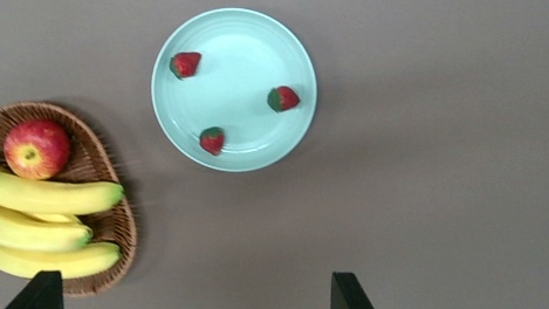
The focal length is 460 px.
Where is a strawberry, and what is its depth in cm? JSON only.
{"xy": [282, 98], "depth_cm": 52.1}
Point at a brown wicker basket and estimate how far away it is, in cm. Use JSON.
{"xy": [89, 164], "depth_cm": 59.2}
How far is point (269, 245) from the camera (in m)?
0.60
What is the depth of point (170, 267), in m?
0.63
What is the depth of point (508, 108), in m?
0.53
